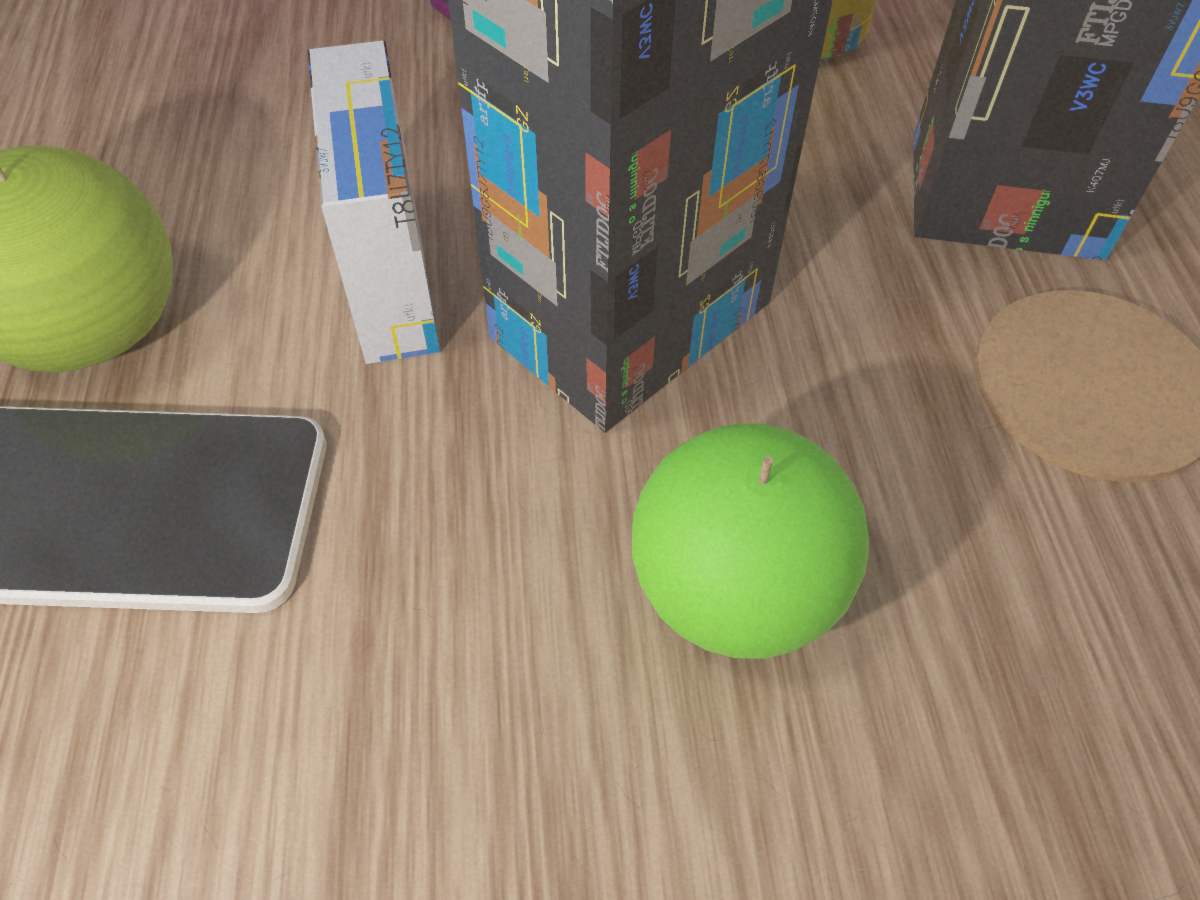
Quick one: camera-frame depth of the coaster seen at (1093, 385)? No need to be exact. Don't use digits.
thirty-eight centimetres
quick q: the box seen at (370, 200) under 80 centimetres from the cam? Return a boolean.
true
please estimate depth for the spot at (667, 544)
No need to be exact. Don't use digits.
twenty-nine centimetres
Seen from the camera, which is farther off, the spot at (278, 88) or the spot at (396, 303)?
the spot at (278, 88)
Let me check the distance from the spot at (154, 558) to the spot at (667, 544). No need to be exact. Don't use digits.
seventeen centimetres
